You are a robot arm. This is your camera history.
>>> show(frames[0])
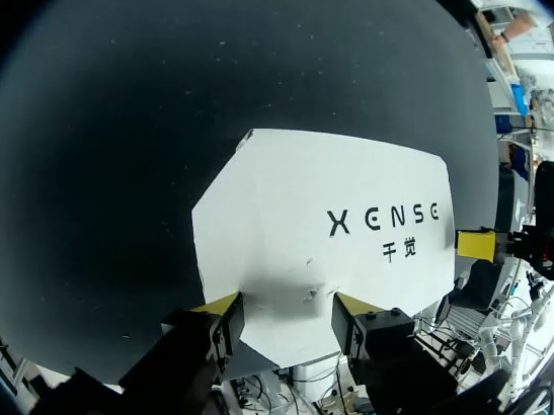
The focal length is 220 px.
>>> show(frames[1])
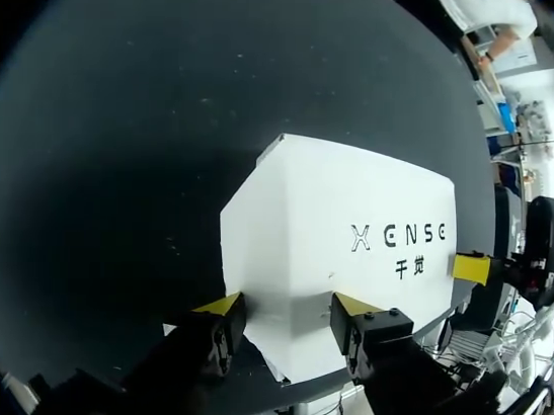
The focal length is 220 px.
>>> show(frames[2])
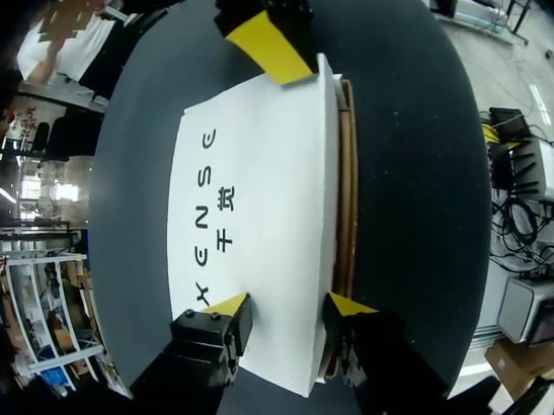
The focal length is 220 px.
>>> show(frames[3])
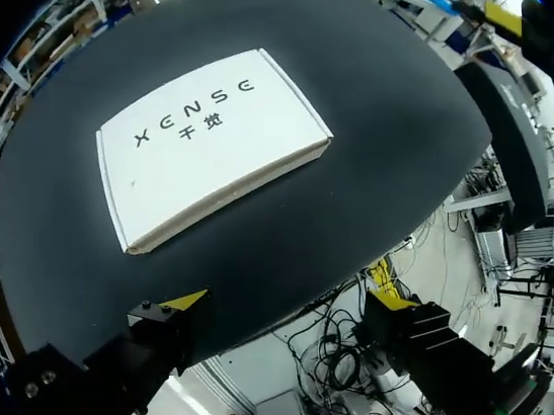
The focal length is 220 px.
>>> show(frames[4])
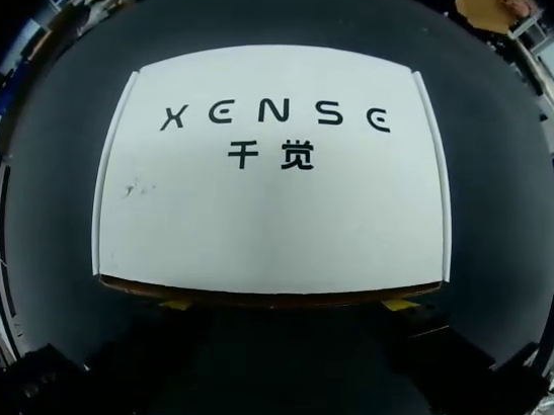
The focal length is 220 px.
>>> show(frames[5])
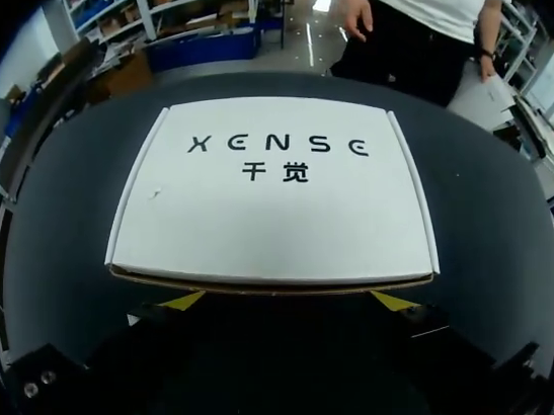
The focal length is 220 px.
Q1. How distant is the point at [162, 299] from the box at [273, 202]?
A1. approx 104 millimeters

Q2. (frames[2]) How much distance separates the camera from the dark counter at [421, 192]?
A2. I'd say 127 millimeters.

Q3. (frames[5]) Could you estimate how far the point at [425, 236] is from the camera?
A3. Approximately 109 millimeters.

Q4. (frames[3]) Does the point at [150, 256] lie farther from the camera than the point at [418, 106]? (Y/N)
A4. N.

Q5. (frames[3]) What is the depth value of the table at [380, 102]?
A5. Its depth is about 243 millimeters.

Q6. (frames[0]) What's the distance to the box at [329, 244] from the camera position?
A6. Roughly 128 millimeters.

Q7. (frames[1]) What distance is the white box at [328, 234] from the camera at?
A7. I'd say 110 millimeters.

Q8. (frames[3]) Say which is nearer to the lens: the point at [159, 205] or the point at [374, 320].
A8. The point at [374, 320] sits closer.

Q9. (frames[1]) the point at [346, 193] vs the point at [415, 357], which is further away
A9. I think the point at [346, 193].

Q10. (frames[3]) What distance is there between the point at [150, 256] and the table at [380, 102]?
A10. Just about 332 millimeters.

